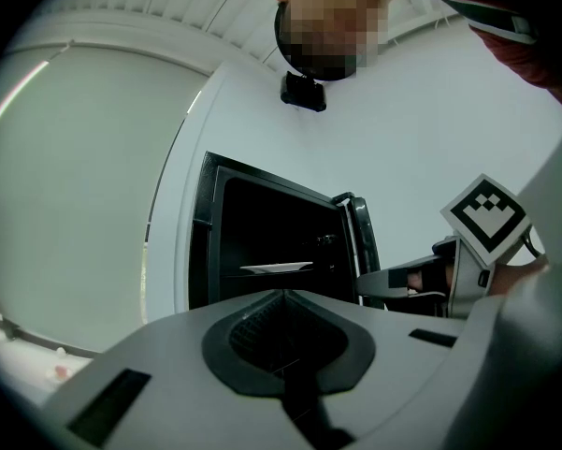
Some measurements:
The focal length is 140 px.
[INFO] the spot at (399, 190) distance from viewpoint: 31.6 in
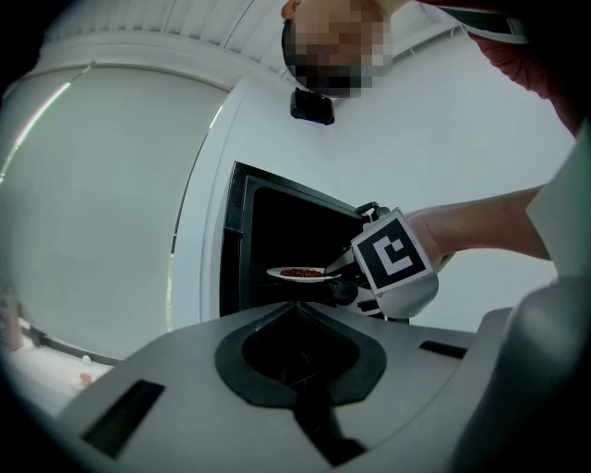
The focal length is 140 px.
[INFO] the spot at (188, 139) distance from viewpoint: 22.9 in
